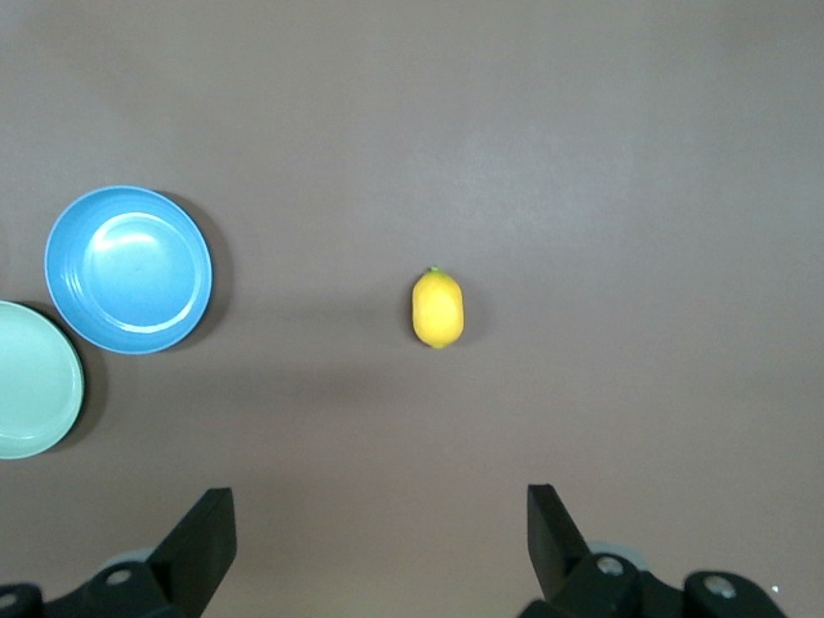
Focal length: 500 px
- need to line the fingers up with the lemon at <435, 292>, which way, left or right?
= right
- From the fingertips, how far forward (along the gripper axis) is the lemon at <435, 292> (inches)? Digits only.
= 15.3
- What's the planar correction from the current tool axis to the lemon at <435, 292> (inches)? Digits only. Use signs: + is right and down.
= [1.5, -1.4]
